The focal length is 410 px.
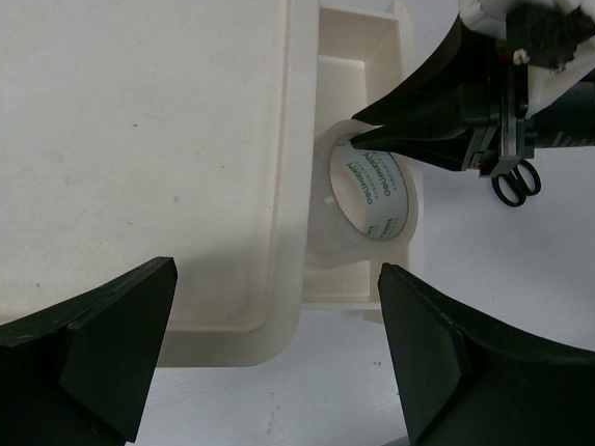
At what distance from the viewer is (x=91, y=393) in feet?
0.29

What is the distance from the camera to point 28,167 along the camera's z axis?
0.565 ft

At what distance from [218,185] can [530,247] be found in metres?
0.46

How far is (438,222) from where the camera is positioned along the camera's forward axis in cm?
48.3

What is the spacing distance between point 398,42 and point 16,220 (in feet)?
0.99

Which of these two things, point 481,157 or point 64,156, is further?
point 481,157

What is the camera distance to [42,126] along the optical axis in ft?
0.58

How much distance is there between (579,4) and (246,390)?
391 mm

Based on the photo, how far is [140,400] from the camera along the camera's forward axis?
119 millimetres

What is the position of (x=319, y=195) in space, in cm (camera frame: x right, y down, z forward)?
(1.4, -1.8, 26.8)

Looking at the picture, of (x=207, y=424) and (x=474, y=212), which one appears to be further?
(x=474, y=212)

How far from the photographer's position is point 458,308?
98mm

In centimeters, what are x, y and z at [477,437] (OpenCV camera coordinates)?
(3.2, 3.8, 7.2)

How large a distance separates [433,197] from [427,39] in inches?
8.05

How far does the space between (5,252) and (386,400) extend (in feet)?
1.29

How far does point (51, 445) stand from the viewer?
3.02 inches

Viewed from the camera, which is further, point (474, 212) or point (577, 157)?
point (577, 157)

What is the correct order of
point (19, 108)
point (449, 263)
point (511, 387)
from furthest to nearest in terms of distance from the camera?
point (449, 263) > point (19, 108) > point (511, 387)

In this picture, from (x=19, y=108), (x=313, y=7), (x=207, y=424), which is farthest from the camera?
(x=207, y=424)

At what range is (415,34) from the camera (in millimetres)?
515

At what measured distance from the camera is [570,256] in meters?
0.52

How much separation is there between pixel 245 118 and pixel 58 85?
85mm

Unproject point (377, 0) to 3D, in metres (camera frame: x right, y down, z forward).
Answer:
(0.100, -0.278, 0.508)
